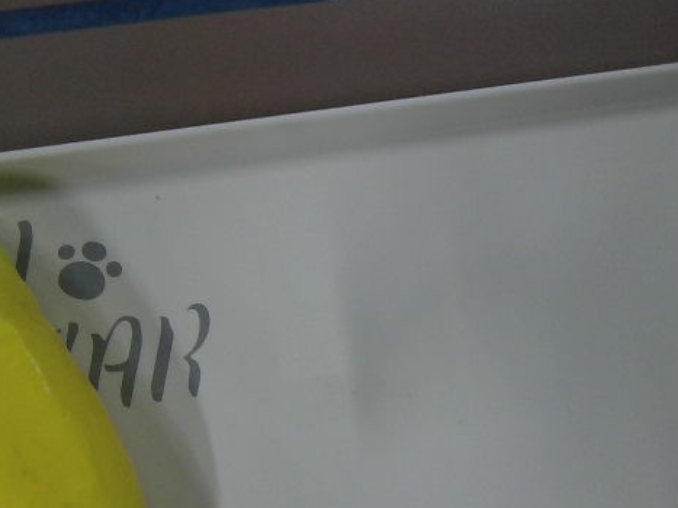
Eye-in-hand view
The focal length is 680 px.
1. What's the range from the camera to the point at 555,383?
22.7cm
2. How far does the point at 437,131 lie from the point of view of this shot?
23.5cm
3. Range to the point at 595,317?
23.2cm
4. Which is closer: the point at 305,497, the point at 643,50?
The point at 305,497
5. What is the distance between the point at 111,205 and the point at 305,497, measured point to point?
11.4cm
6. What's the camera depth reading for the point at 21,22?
23.3cm
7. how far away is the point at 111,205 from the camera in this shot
22.4cm
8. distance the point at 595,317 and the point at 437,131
8.5cm
